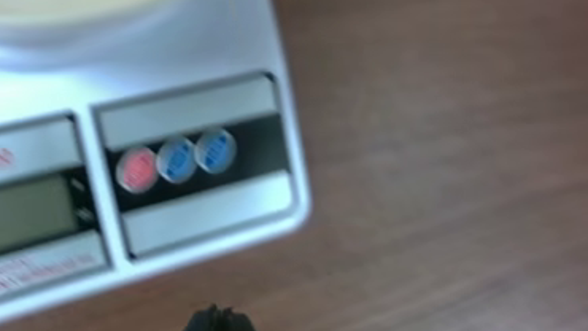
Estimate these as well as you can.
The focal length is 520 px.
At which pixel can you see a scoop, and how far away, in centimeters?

This photo doesn't show any scoop.

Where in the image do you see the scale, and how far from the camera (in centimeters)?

<35, 212>, 16 cm

